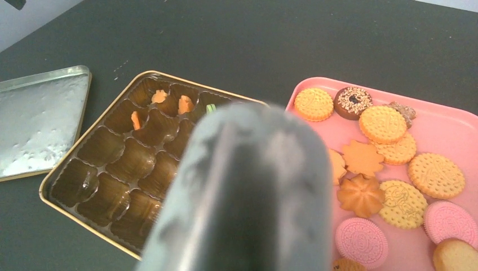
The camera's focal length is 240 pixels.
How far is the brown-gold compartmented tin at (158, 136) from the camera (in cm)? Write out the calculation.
True size ≈ 18.0 cm
Endpoints: (84, 227), (201, 85)
Size in the image = √((201 - 84)² + (227 - 85)²) = 184 px
Depth = focal length · true size / size in the image = 240 · 18.0 / 184 = 23.5 cm
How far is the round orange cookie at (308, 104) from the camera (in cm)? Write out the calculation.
True size ≈ 4.6 cm
Endpoints: (294, 104), (332, 104)
Size in the image = 332 - 294 = 38 px
Depth = focal length · true size / size in the image = 240 · 4.6 / 38 = 29.1 cm
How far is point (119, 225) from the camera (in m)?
0.210
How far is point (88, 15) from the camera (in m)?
0.507
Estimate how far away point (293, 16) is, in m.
0.430
